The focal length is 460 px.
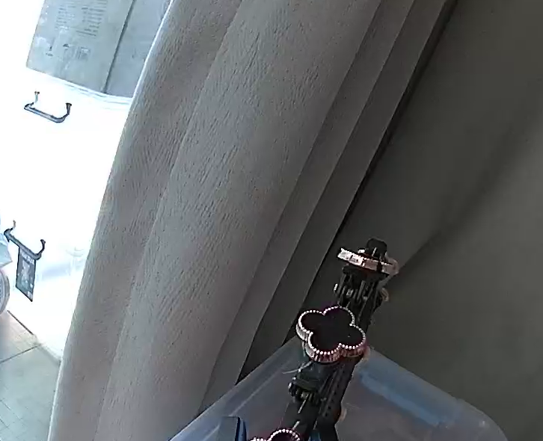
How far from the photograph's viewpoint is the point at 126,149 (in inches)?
6.23

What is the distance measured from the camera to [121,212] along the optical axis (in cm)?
16.9

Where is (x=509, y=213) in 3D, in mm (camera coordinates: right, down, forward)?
(237, -16, 419)

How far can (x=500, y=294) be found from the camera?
1.441ft

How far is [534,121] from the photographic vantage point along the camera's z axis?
38.9 cm

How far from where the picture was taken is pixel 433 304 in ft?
1.527

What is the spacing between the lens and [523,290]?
42.9 centimetres

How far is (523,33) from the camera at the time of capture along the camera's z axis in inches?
14.43

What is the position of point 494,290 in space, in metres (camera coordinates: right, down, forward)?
(0.234, 0.065, 0.441)

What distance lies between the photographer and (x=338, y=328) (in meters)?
0.113

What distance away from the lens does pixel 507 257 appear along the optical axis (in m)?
0.430

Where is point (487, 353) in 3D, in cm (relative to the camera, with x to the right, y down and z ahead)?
(24.1, 13.9, 45.5)
